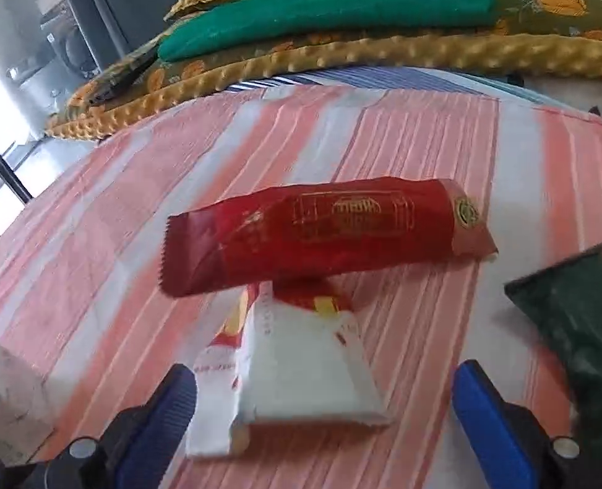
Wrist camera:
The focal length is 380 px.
Find the distance between the point at (447, 98) and the camera. Give it in metres. Roughly is fine. Format: JSON Answer: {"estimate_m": 0.24}
Find the depth of the point at (391, 54). Give it in metres. Roughly is fine. Format: JSON Answer: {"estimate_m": 0.30}
Roughly how far is the point at (406, 367) from the point at (391, 54) in the actual scene? Give it in metres. Roughly is fine. Format: JSON Answer: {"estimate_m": 0.27}
Camera-wise, the point at (406, 367) or the point at (41, 69), which is closer? Format: JSON Answer: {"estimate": "point at (406, 367)"}
Which object, the point at (116, 226) or the point at (426, 479), has more distance to the camera? Format: JSON Answer: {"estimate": "point at (116, 226)"}
